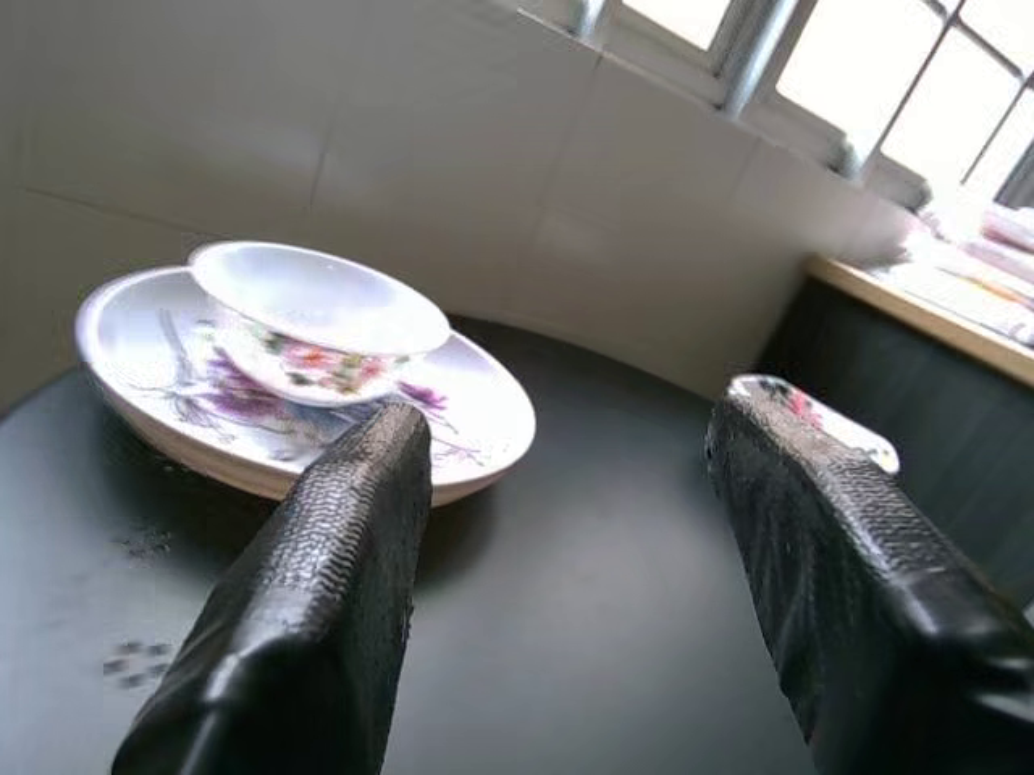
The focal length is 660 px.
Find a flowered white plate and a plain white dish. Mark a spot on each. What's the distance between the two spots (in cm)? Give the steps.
Flowered white plate: pixel (146, 331), depth: about 32.1 cm
Plain white dish: pixel (320, 299), depth: about 39.3 cm
Offset in the image plane: about 6.9 cm
Depth offset = 39.3 - 32.1 = 7.2 cm
Distance = sqrt(offset in the image plane^2 + depth offset^2) = sqrt(6.9^2 + 7.2^2) = 10.0 cm
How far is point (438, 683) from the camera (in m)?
0.239
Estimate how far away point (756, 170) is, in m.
0.717
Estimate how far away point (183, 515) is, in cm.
25.6
